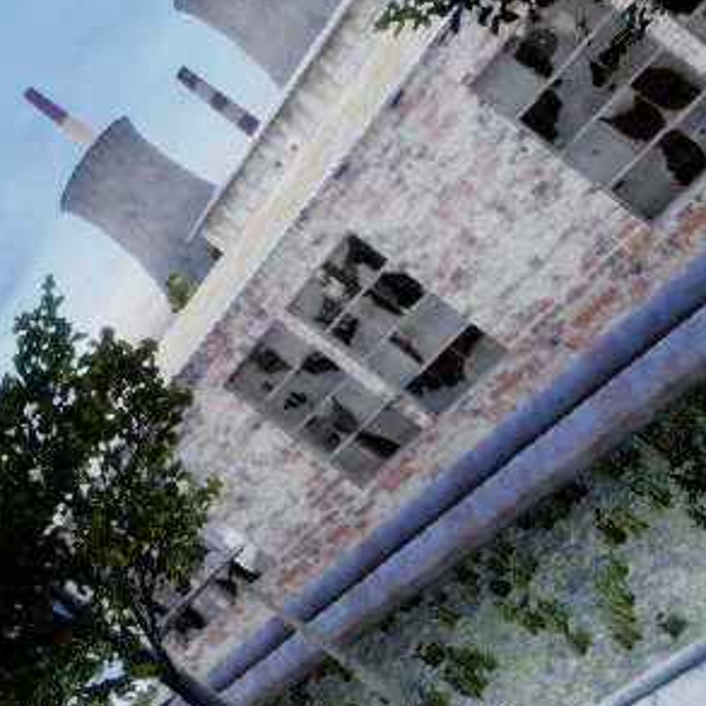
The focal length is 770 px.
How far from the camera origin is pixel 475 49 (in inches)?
411

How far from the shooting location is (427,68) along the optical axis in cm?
1062

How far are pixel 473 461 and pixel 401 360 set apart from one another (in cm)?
393

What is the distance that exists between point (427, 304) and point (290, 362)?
8114 mm

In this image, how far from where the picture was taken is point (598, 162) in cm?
1856

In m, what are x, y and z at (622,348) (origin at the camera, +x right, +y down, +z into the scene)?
(3.00, -0.07, 9.66)

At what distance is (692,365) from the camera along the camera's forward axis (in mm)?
8480

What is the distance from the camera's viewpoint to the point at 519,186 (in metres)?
11.2

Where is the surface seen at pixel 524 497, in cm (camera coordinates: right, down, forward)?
(188, 166, 952)

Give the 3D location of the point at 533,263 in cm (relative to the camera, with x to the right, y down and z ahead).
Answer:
(247, -130, 1170)

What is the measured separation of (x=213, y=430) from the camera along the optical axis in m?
14.0

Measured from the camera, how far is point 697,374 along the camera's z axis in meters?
8.52

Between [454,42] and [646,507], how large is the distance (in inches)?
243

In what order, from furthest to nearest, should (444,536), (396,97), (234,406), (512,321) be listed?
(234,406), (512,321), (396,97), (444,536)

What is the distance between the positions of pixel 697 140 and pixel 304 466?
7.82m

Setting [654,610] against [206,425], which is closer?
[654,610]

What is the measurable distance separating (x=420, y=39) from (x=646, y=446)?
6.17 metres

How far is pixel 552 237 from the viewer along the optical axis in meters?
11.5

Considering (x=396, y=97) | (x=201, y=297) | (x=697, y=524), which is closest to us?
(x=697, y=524)

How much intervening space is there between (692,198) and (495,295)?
9.01ft

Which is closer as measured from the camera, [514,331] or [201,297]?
[514,331]

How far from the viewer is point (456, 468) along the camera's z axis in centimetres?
1094

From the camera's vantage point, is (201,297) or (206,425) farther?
(201,297)
